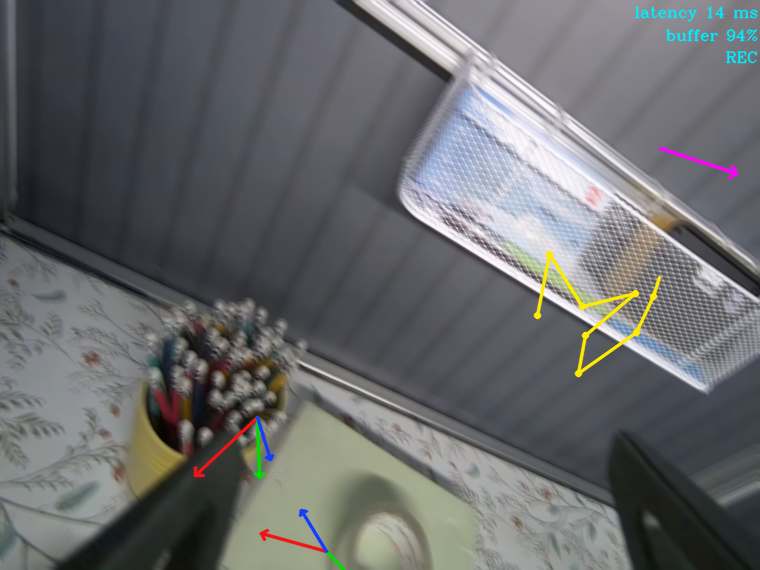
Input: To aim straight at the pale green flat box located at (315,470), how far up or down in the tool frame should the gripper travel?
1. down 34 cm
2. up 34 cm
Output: 1
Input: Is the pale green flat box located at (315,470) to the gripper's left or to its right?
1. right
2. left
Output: 2
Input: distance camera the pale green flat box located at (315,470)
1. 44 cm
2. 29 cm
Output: 1
